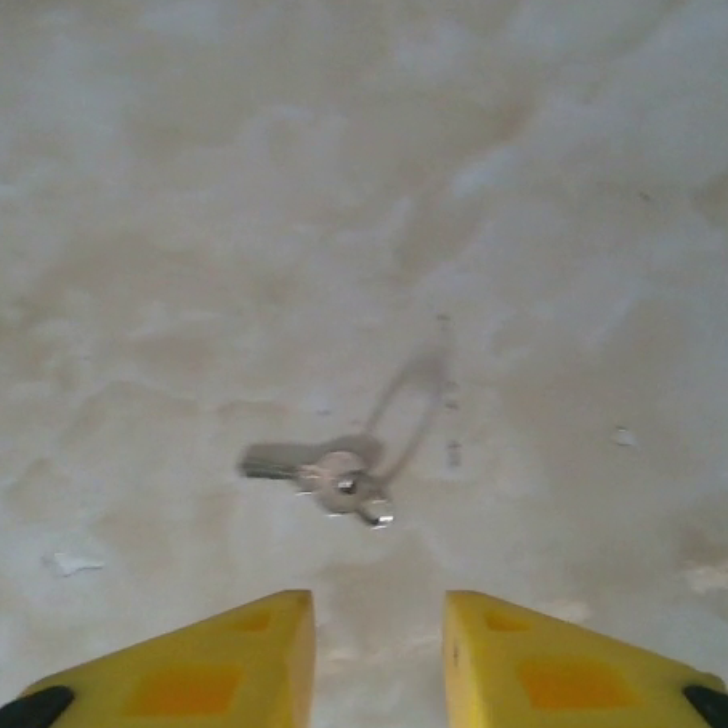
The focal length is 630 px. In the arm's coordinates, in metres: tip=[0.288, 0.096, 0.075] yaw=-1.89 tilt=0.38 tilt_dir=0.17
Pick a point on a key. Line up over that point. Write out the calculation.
Key: pixel (327, 469)
Spot straight below the gripper: (425, 494)
Error right in the image ~ -0.025 m
Error up in the image ~ 0.005 m
Image right, in the arm's axes = (cos(yaw), sin(yaw)) = (cos(-1.89), sin(-1.89)) = (-0.314, -0.949)
Image up, in the arm's axes = (-sin(yaw), cos(yaw)) = (0.949, -0.314)
Move = error right * image right + error up * image up = -0.025 * (-0.314, -0.949) + 0.005 * (0.949, -0.314) = (0.013, 0.022) m
Goal = tip + move = (0.288, 0.096) + (0.013, 0.022) = (0.301, 0.118) m
Distance to move = sqrt(0.013**2 + 0.022**2) = 0.026 m
Lined up already (within 0.02 m)? 0.026 >= 0.02, so no
